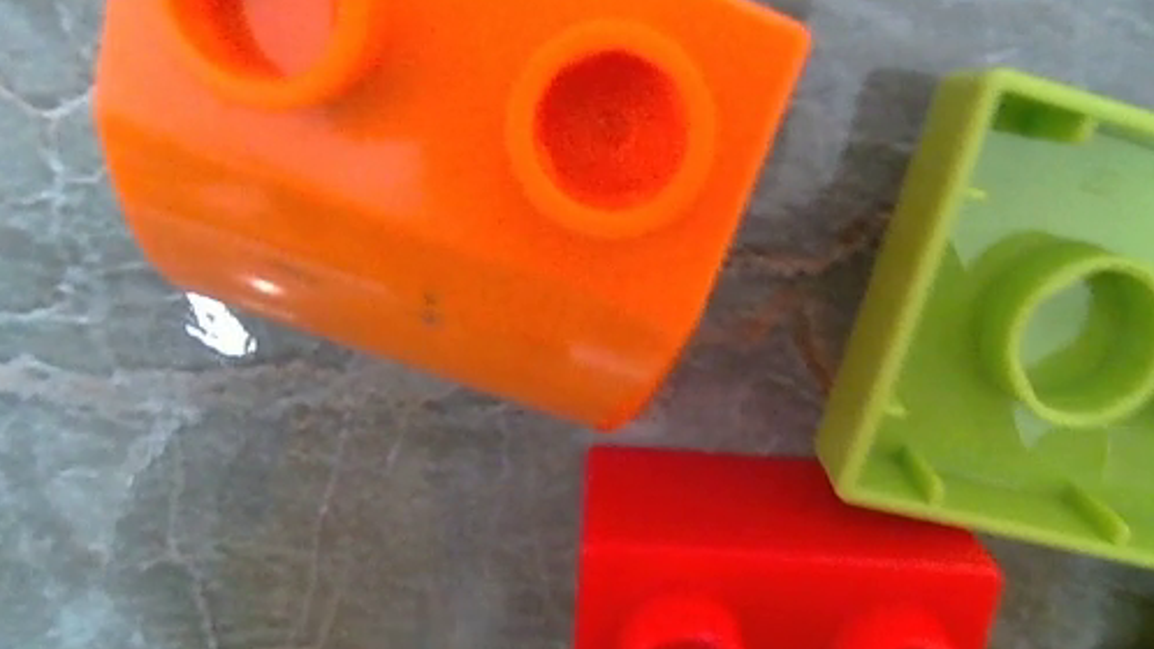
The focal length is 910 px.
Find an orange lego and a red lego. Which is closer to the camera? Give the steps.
Orange lego: at (443, 133), depth ≈ 4.4 cm
Red lego: at (779, 638), depth ≈ 6.9 cm
Depths: 4.4 < 6.9
Closer: orange lego
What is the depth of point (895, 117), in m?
0.072
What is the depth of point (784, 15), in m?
0.069
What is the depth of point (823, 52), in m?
0.070
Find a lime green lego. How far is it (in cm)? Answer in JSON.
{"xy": [1129, 341], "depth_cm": 7.1}
